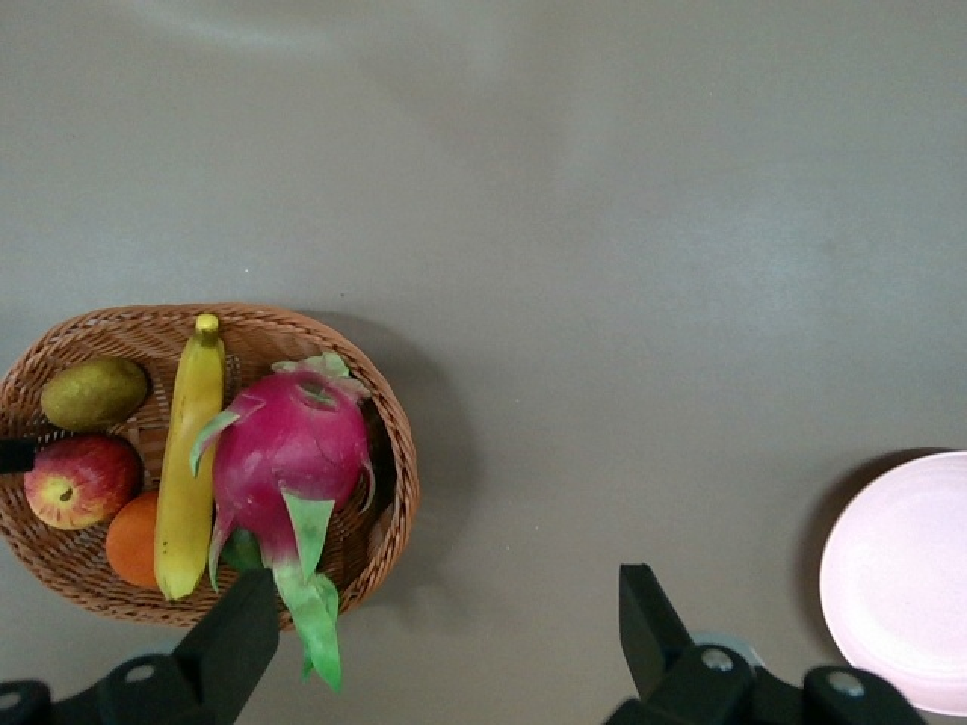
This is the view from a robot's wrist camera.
Is the apple at (85, 476) still farther away than 0.19 m along the line the tool tip is pointing? Answer: yes
how much further does the gripper need to advance to be level with the banana at (183, 524)
In meters, please. Just the number. Answer: 0.235
so is the banana at (183, 524) left of the tool tip or what Answer: yes
What's the approach distance from the fingertips to the pink plate at (895, 558) in meters? Just the number. Answer: 0.255
